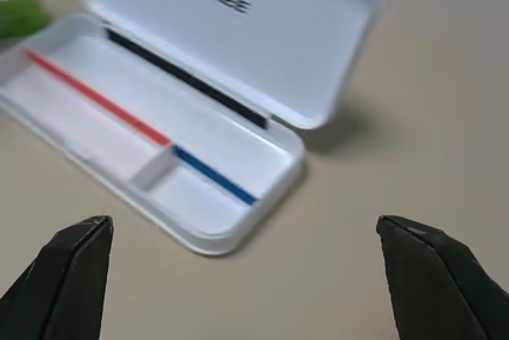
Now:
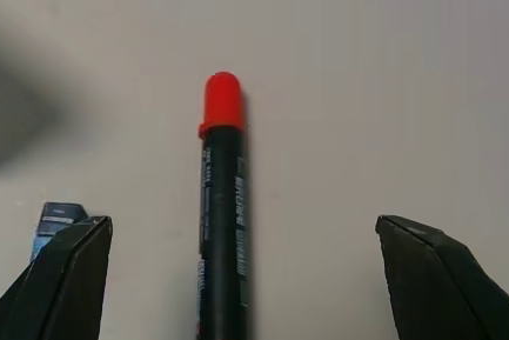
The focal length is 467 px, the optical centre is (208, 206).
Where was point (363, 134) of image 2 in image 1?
out of view
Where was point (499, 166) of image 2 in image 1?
out of view
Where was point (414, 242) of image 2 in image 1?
on the gripper
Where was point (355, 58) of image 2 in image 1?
out of view
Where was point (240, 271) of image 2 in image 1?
out of view
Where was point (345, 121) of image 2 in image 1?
out of view
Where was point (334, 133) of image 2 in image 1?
out of view
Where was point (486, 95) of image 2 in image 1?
out of view
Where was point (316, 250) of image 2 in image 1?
out of view
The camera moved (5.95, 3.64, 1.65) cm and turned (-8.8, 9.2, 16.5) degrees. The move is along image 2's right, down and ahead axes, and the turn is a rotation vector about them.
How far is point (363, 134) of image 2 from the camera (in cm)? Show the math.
In image 1: out of view, so can't triangulate
Estimated depth ~ 20.9 cm
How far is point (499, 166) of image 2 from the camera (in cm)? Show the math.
In image 1: out of view, so can't triangulate
Estimated depth ~ 20.0 cm
